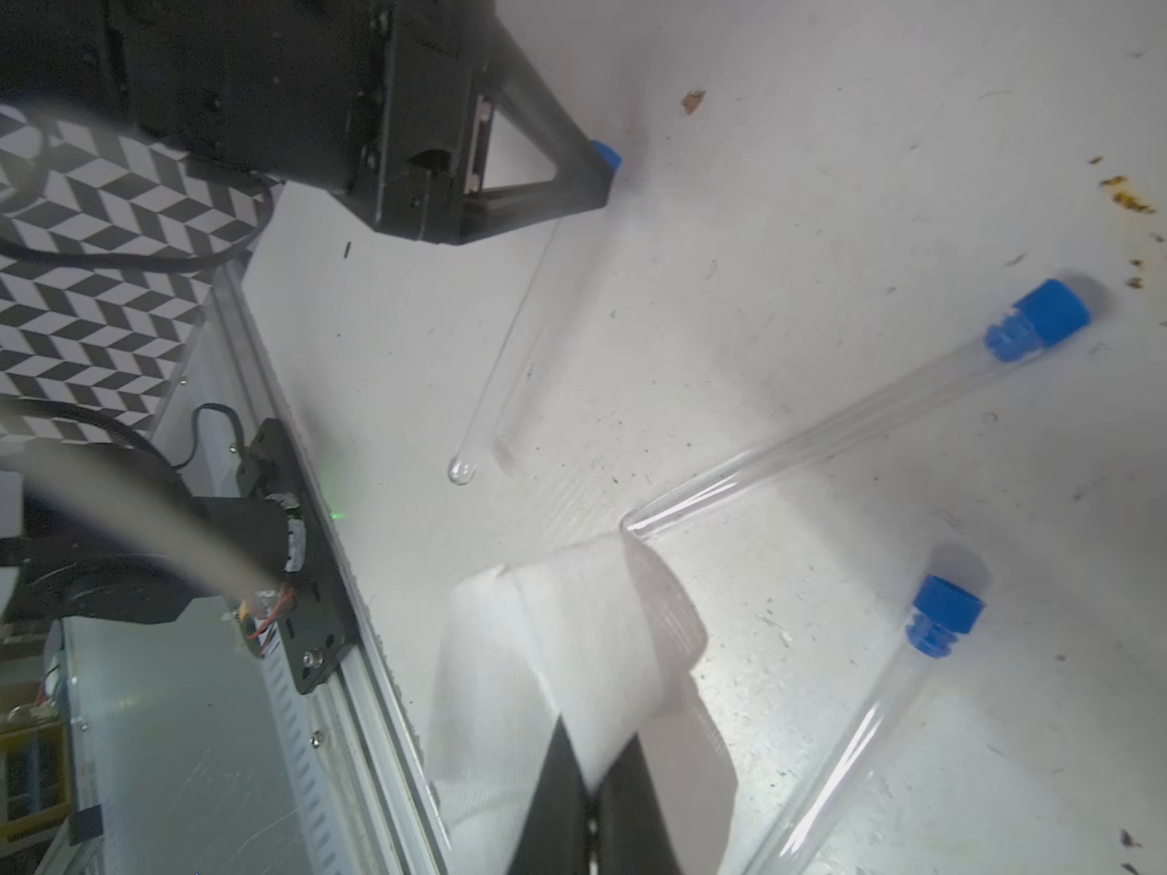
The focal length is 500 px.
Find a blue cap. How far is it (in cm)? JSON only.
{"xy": [947, 605], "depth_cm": 15.2}
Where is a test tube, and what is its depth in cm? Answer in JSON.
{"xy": [1046, 315], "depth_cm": 14.6}
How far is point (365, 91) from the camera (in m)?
0.148
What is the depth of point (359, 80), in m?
0.146
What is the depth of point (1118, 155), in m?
0.147
